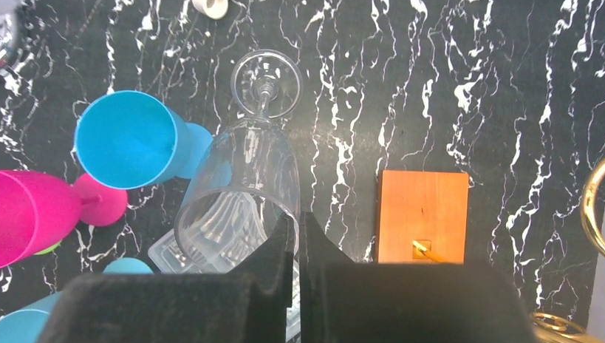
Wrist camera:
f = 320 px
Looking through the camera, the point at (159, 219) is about 43 cm away.
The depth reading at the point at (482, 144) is 45 cm.
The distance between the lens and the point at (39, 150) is 42 cm.
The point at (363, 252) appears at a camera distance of 45 cm.
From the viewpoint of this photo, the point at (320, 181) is 44 cm away.
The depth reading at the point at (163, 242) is 39 cm.
